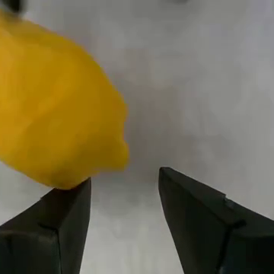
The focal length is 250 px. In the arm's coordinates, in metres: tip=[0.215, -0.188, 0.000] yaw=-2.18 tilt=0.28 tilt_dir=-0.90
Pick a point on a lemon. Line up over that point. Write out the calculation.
Lemon: at (27, 99)
Going straight down, the gripper lands at: (122, 179)
Error right in the image: about -0.033 m
Error up in the image: about 0.033 m
Image right, in the arm's axes = (cos(yaw), sin(yaw)) = (cos(-2.18), sin(-2.18)) = (-0.572, -0.820)
Image up, in the arm's axes = (-sin(yaw), cos(yaw)) = (0.820, -0.572)
Move = error right * image right + error up * image up = -0.033 * (-0.572, -0.820) + 0.033 * (0.820, -0.572) = (0.046, 0.008) m
New position = tip + move = (0.215, -0.188) + (0.046, 0.008) = (0.261, -0.180) m
Length of the move = sqrt(0.046^2 + 0.008^2) = 0.047 m
Lined up already (within 0.02 m)? 0.047 >= 0.02, so no
